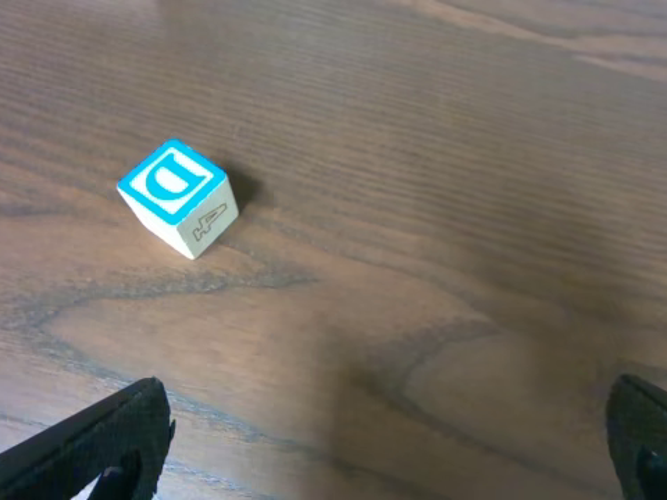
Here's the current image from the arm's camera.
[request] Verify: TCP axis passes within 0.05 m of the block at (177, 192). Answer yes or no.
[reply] No.
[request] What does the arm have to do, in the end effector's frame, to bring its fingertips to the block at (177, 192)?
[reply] 0.076 m to the left, 0.021 m up and 0.088 m forward.
